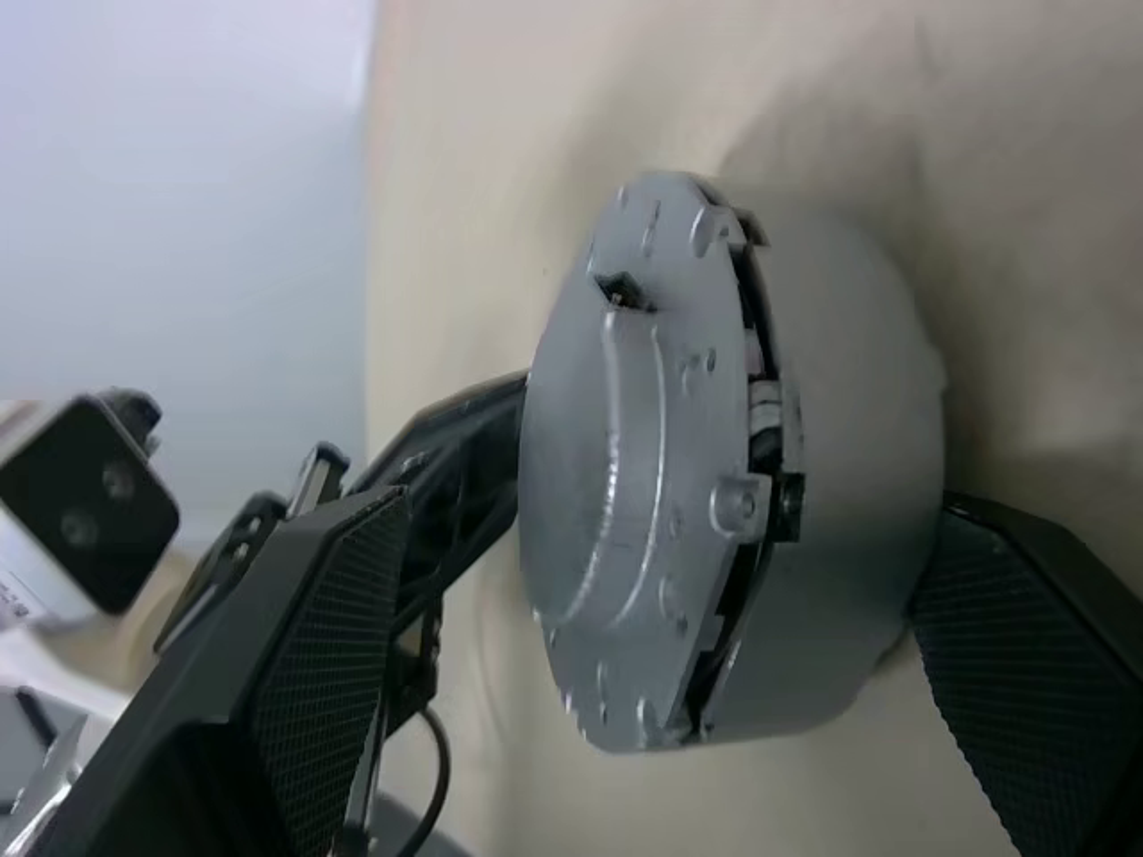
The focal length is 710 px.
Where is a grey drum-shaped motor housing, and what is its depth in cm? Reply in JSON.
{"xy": [733, 445], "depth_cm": 7.5}
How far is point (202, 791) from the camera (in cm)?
5.7
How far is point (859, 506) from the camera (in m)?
0.078
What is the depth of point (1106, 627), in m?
0.062
